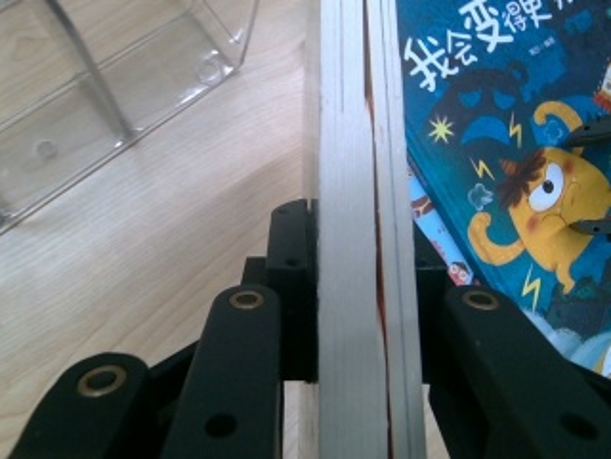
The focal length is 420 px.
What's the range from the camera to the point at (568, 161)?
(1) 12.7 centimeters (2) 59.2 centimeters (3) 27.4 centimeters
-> 3
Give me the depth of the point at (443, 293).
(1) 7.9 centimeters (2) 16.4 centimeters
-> 1
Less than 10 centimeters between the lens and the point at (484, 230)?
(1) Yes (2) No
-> 2
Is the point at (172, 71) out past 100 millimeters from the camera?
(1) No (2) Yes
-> 2
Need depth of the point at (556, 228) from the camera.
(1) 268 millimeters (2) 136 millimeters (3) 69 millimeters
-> 1
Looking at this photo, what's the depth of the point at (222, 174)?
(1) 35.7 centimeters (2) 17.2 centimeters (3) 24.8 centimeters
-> 3
